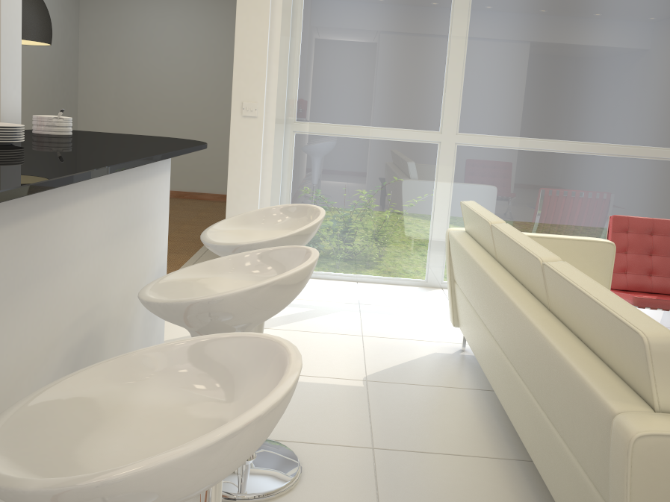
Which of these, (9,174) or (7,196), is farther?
(9,174)

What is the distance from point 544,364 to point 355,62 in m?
3.58

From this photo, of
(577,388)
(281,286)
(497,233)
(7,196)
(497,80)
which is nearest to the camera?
(7,196)

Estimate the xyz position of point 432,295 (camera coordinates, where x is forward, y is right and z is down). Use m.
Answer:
(5.26, 0.76, 0.34)

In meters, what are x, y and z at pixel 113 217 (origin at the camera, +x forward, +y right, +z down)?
(1.83, -0.62, -0.09)

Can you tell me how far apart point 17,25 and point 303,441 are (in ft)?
6.55

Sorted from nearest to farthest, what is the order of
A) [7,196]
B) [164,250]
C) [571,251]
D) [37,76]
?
[7,196] < [164,250] < [571,251] < [37,76]

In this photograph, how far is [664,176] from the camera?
17.4 feet

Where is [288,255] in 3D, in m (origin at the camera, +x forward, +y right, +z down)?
(1.80, -0.13, 0.01)

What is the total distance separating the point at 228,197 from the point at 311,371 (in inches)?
82.2

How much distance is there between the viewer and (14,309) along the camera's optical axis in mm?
1298

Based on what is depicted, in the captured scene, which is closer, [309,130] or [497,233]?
[497,233]

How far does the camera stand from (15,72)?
2.44 m

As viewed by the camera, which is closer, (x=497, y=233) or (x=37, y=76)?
(x=497, y=233)

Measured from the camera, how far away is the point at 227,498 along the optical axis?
7.71ft

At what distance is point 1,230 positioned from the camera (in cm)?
121

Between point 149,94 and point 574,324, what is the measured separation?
8.19 m

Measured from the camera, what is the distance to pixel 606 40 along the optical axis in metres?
5.08

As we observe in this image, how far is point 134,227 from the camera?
2039 millimetres

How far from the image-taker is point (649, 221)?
4.50 m

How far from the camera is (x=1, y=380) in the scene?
127 cm

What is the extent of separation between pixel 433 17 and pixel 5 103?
3.56 m

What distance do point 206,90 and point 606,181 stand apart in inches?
227
